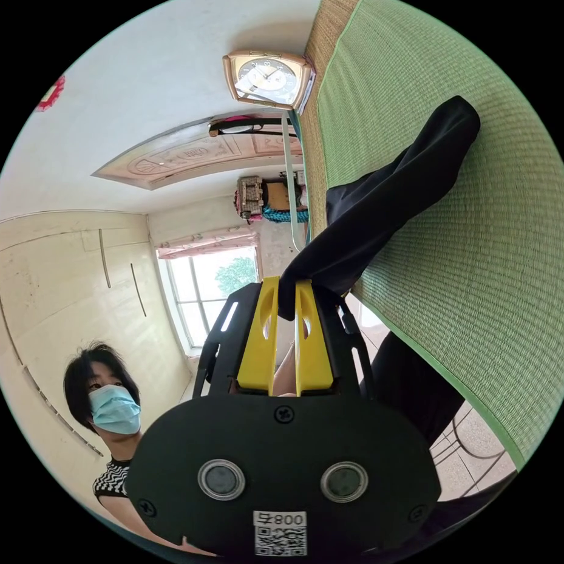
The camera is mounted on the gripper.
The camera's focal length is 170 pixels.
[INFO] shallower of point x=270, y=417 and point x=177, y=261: Point x=270, y=417.
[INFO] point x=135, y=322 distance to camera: 2.35 m.
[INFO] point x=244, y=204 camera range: 1.98 m.
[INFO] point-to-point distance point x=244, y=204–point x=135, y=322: 2.78 m.
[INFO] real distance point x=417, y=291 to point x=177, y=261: 3.81 m.
